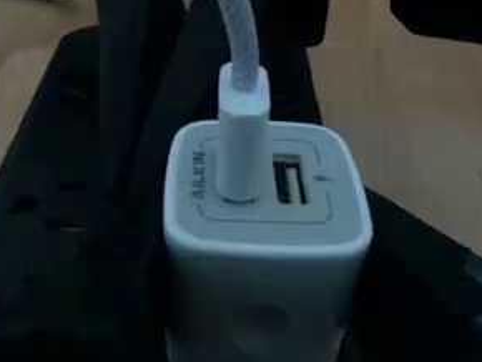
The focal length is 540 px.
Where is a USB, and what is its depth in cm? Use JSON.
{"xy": [240, 150], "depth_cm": 8.2}
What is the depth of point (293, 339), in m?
0.089
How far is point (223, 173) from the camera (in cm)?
8.5
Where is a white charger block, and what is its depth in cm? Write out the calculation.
Location: (266, 244)
Opposite edges: (168, 255), (364, 255)
Apparent span = 364 − 168 = 196 px
Actual span ≈ 2.9 cm
Distance = focal length × actual span ÷ apparent span = 540 × 2.9 ÷ 196 = 8.0 cm
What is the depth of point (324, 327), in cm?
8.7
